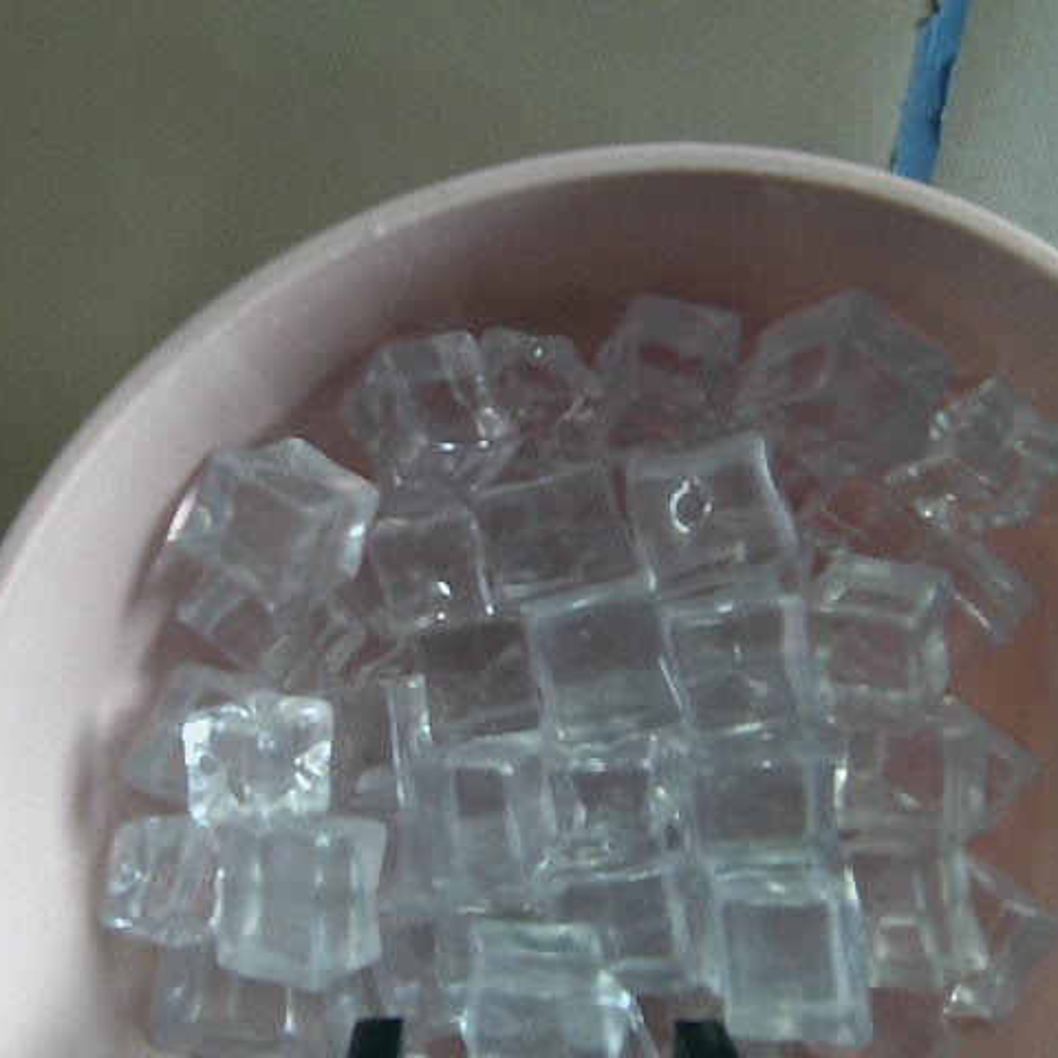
To grasp the ice at [296, 920], the gripper must open about 1.1 in.
